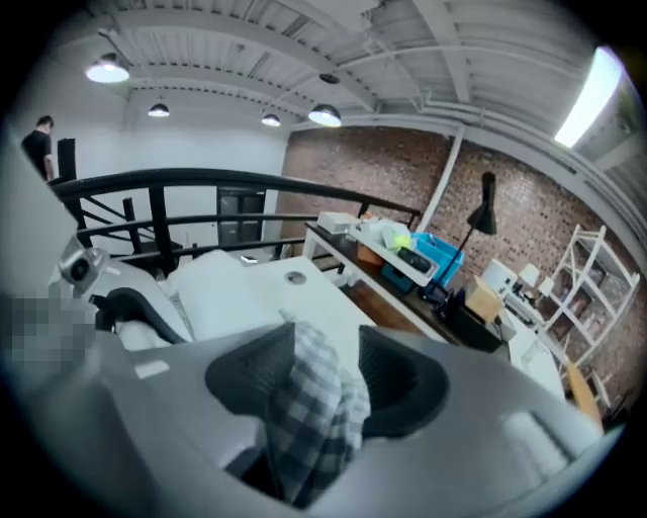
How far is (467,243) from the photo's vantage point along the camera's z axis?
1.788m

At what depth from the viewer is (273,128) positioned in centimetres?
467.1

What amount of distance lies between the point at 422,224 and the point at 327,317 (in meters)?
2.505

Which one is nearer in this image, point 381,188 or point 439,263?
point 439,263

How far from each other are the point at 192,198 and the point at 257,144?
121.30 inches

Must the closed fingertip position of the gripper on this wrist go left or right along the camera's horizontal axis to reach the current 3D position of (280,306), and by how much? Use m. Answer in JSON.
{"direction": "left", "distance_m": 0.098}

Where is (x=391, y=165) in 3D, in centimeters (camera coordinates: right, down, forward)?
(125.3, -165.5, 255.1)

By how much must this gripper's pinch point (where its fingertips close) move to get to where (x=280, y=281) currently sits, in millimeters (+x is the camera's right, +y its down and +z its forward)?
(-117, 27, 300)

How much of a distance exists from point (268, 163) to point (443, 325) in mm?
6808

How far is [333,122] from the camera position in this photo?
2.027 meters

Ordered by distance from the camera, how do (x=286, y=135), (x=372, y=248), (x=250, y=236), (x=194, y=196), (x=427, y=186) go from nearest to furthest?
(x=372, y=248) < (x=427, y=186) < (x=194, y=196) < (x=286, y=135) < (x=250, y=236)

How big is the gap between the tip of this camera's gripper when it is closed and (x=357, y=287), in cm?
173.3

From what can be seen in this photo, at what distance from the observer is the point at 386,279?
58.1cm

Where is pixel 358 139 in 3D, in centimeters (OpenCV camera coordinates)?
(74.6, -259.6, 299.8)

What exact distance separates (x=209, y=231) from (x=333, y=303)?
21.845 feet

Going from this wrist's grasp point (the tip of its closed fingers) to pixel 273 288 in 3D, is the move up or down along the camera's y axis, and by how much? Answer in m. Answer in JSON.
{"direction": "down", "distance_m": 0.041}

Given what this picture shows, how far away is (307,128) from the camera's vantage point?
14.246 ft

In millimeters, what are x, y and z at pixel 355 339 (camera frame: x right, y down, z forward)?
(65, 191, 307)

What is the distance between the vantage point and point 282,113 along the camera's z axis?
445.1 cm

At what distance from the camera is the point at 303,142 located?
458.2 cm

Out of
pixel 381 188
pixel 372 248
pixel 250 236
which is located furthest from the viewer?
pixel 250 236

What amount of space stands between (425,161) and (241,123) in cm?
569.0

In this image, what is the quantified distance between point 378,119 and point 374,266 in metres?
3.497

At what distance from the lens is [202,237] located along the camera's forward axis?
4909 millimetres

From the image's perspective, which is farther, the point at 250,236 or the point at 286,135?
the point at 250,236

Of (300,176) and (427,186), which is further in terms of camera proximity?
(300,176)

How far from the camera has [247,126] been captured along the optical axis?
4090 mm
